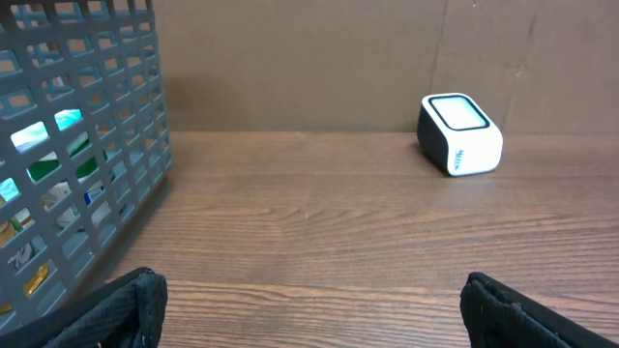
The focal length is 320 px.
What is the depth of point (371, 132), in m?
0.613
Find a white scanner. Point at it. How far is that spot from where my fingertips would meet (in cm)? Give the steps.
Where the fingertips would meet: at (307, 285), depth: about 9.5 cm
White scanner: at (461, 133), depth: about 44.7 cm
Forward = object depth - fingertip depth = 44.7 - 9.5 = 35.2 cm
Right of the fingertips: about 21.7 cm
Down from the fingertips: about -9.2 cm
Total distance = sqrt(forward^2 + right^2 + down^2) = sqrt(35.2^2 + 21.7^2 + (-9.2)^2) = 42.4 cm
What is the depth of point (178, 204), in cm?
42.1
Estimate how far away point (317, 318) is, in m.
0.270
